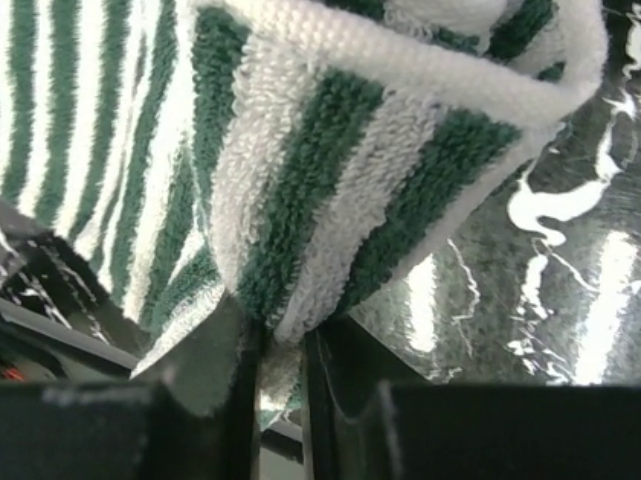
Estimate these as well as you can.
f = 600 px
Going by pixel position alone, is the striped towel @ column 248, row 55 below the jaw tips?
No.

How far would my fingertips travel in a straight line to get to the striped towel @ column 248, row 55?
0.077 meters.

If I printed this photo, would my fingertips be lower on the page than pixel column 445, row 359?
No.

